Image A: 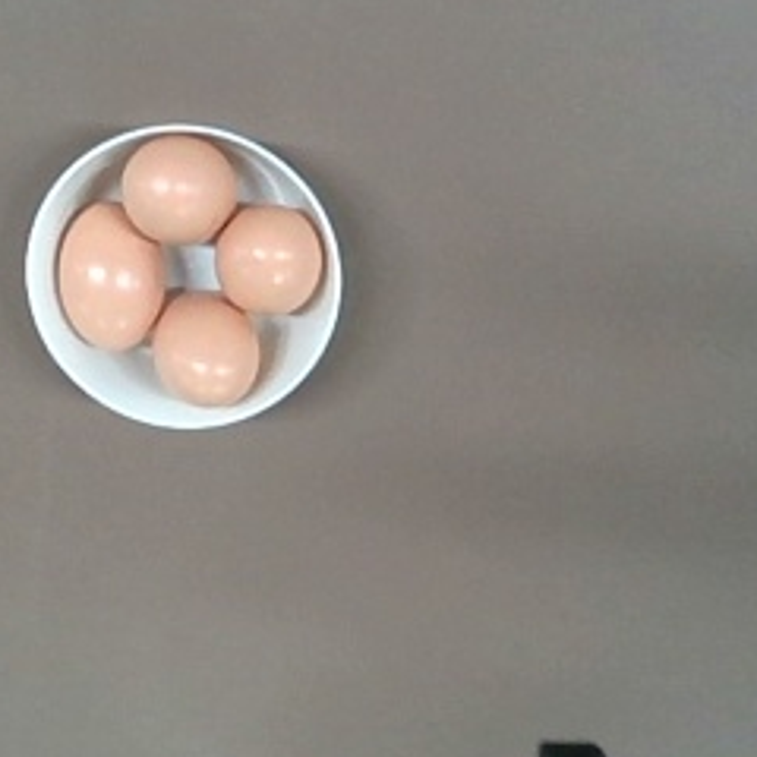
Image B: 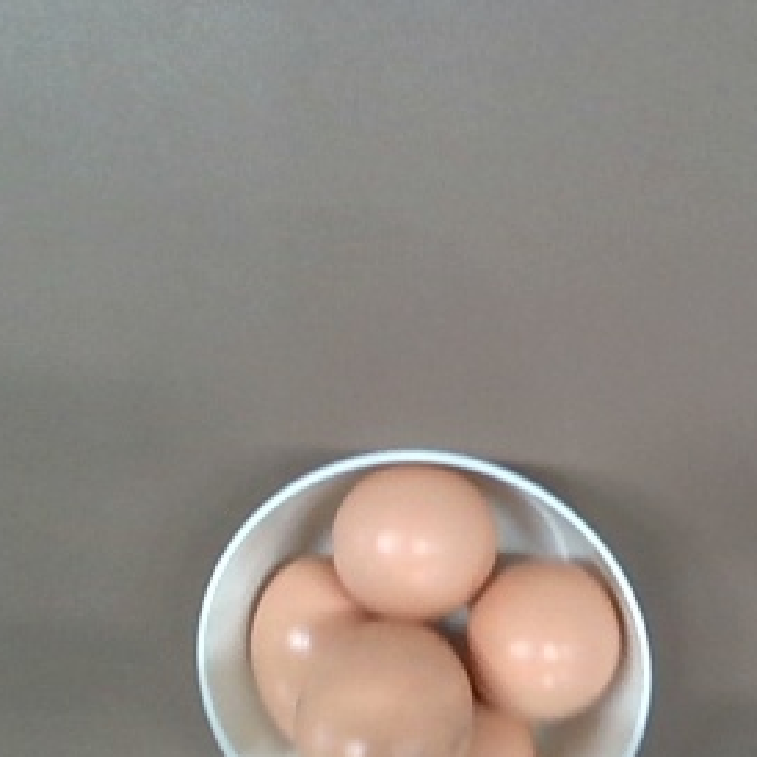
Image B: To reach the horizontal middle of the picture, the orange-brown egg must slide left.
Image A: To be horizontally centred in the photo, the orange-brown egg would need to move right.
